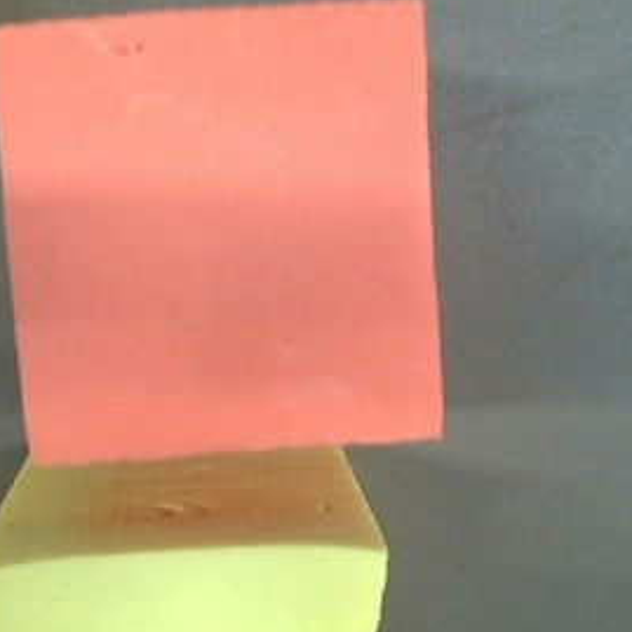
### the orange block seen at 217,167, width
5.7 cm.

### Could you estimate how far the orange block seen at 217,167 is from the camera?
12.3 cm.

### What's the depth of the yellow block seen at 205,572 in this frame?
12.7 cm.

